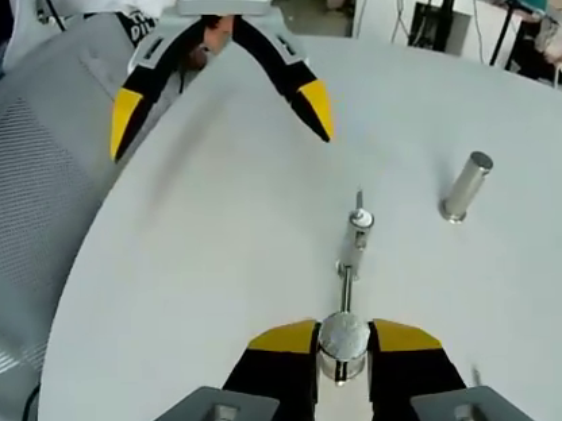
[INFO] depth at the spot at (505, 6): 1.059 m
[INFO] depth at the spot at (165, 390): 0.150 m
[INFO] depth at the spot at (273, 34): 0.204 m
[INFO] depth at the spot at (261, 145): 0.279 m
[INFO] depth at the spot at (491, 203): 0.216 m
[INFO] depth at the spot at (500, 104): 0.322 m
